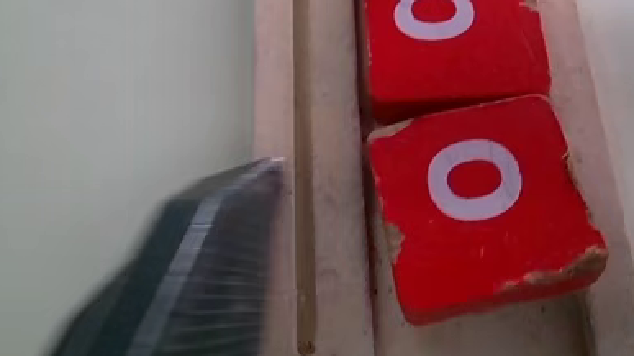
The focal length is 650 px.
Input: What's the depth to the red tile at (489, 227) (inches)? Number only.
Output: 3.6
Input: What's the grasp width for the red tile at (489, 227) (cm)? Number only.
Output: 2.8
